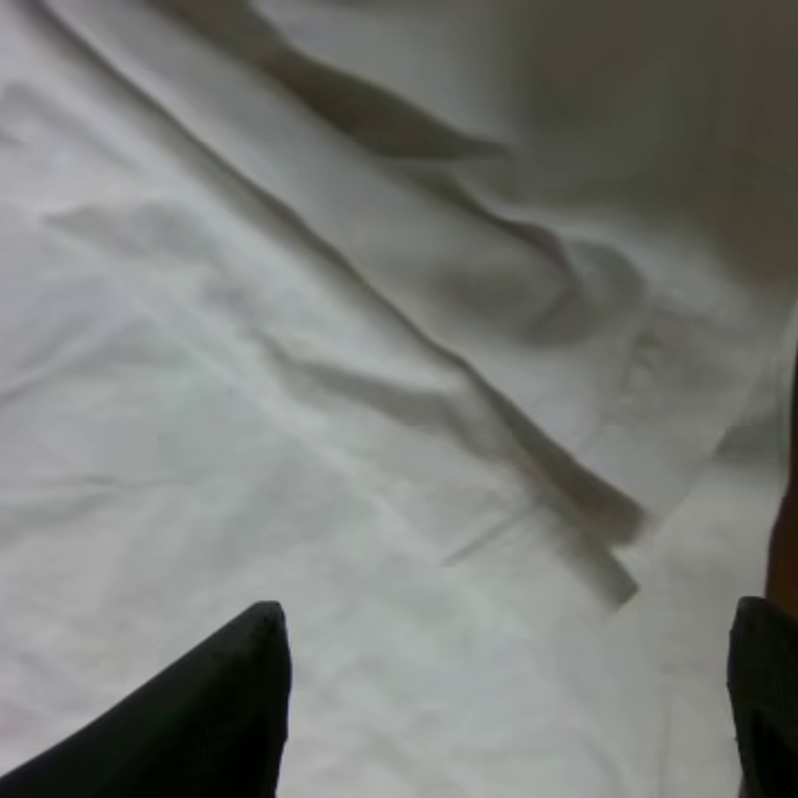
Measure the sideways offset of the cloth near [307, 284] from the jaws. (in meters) Just about 0.045 meters to the left.
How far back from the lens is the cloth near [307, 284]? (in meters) Looks like 0.160 meters.
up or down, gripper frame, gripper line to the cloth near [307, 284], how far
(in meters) Target offset 0.027 meters up.
